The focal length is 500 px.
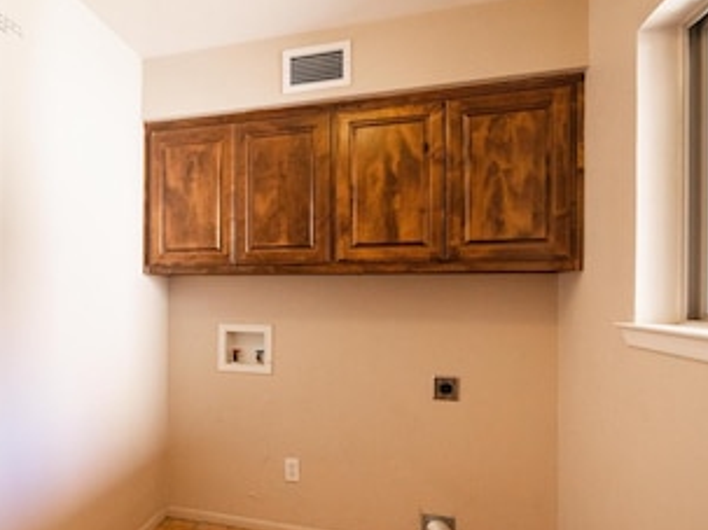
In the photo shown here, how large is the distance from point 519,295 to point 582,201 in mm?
486

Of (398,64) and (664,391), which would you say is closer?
(664,391)

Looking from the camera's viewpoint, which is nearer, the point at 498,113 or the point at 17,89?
the point at 17,89

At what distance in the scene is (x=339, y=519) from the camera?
8.37ft

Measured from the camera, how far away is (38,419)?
5.11 feet

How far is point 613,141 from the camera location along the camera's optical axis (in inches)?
83.8

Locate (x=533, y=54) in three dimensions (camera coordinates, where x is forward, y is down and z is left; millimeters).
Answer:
(2437, -841, -644)

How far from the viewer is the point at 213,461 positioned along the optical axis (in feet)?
8.51

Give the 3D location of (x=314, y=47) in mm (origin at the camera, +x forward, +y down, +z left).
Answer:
(2485, -1010, 248)

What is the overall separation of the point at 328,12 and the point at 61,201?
1.44 meters

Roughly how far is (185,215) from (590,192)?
1.72 m

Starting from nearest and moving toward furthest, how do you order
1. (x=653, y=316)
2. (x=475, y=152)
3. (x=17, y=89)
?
(x=17, y=89)
(x=653, y=316)
(x=475, y=152)

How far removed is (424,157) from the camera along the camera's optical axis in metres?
2.42

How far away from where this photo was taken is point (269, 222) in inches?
95.6

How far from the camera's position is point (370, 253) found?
240 cm

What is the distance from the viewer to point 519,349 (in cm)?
260

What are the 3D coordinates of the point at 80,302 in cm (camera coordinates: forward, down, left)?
(187, 16, 117)

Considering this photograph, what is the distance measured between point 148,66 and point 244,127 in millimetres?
646

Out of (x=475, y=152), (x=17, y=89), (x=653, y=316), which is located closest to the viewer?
(x=17, y=89)

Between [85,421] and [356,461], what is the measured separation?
137 cm

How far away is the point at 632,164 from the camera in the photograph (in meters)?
1.97

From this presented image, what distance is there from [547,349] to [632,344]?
72cm

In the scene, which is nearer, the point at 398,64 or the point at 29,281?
the point at 29,281
